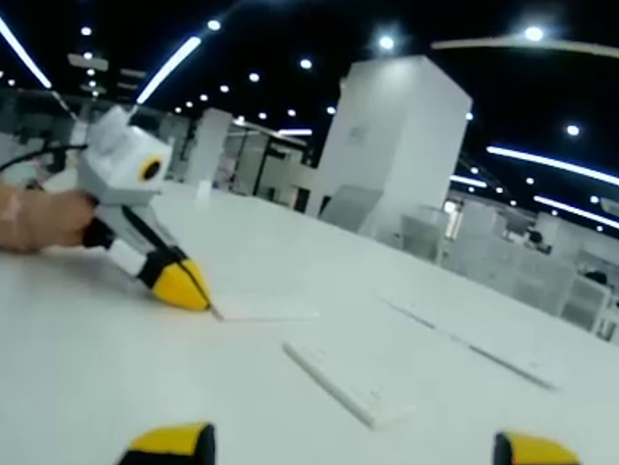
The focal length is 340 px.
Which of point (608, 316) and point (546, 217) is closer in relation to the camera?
point (608, 316)

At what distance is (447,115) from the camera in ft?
10.532

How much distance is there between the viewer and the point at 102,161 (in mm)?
235

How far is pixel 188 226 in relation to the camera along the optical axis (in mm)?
583

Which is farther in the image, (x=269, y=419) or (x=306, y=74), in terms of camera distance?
(x=306, y=74)

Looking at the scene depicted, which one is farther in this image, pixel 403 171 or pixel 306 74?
pixel 306 74

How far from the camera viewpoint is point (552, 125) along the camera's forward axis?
10.461 feet

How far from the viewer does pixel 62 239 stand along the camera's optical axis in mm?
256

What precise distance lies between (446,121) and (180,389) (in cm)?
363.2

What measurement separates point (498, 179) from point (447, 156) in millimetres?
2152

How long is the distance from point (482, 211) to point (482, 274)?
1385 millimetres

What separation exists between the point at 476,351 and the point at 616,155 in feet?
15.287

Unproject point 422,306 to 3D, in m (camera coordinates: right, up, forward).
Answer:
(0.171, -0.111, 0.479)

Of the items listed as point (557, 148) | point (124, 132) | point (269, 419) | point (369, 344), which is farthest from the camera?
point (557, 148)

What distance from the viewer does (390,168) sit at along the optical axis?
286.8 centimetres

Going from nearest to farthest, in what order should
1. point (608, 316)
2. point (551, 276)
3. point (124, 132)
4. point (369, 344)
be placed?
point (124, 132) → point (369, 344) → point (551, 276) → point (608, 316)

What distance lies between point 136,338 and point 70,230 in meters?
0.148

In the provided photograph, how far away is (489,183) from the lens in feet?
15.590

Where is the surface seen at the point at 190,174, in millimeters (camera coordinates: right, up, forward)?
(-2266, 1134, 6021)

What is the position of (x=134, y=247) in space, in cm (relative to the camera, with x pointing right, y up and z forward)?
(-15.2, -0.9, 26.2)

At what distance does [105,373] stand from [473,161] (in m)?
5.407

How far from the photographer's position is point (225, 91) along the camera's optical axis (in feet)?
17.153

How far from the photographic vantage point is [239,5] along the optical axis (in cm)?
294.1
